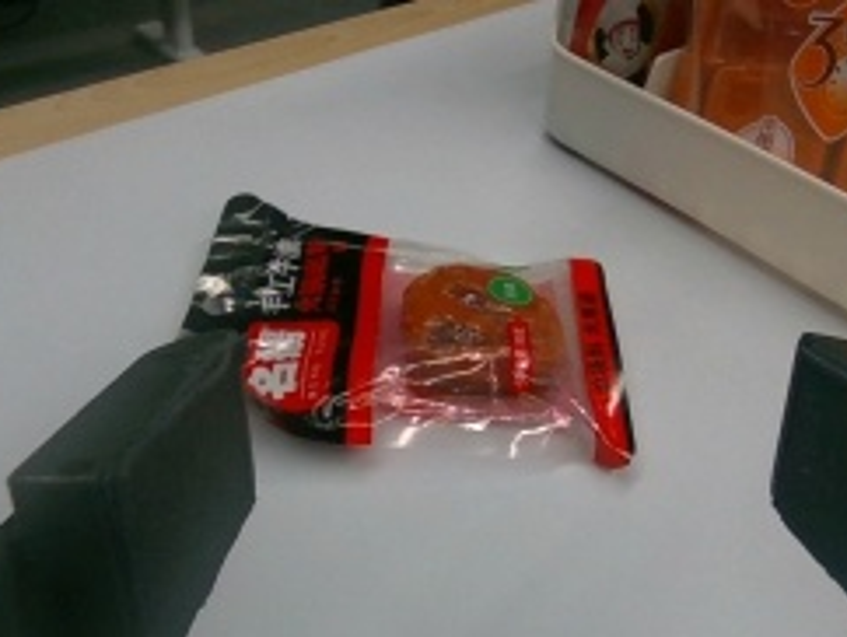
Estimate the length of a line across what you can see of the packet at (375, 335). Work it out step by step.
Physical size ~ 15.5 cm
Edges: (195, 301), (621, 382)
Apparent size = sqrt((621 - 195)**2 + (382 - 301)**2) = 434 px
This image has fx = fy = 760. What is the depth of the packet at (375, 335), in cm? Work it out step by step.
Depth = focal length * physical size / apparent size = 760 * 15.5 / 434 = 27.1 cm
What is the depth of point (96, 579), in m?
0.072
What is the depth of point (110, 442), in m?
0.075
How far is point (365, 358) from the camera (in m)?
0.260
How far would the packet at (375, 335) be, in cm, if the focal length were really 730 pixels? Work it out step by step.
Depth = focal length * physical size / apparent size = 730 * 15.5 / 434 = 26.1 cm
